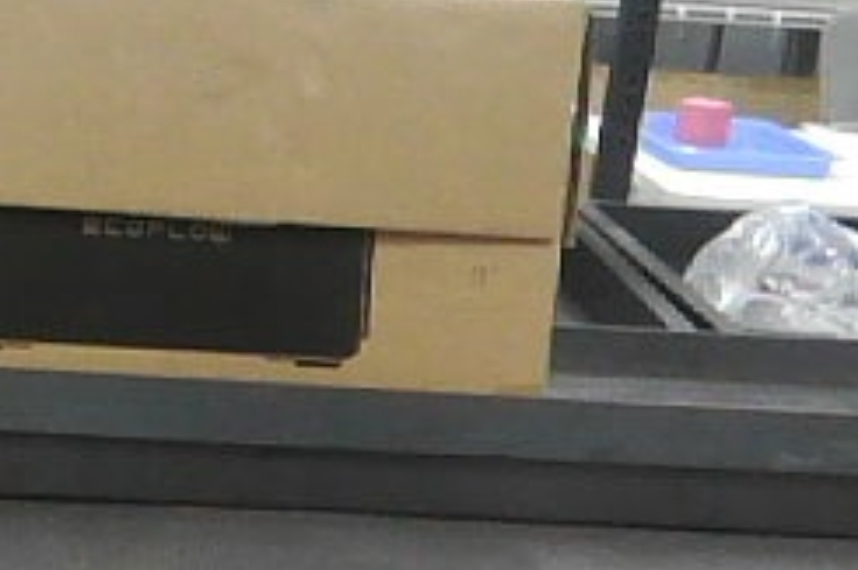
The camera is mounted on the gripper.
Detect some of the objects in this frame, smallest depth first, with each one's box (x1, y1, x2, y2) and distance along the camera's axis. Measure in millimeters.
red cup: [676, 98, 735, 147], 2153 mm
blue tray: [641, 112, 833, 178], 2170 mm

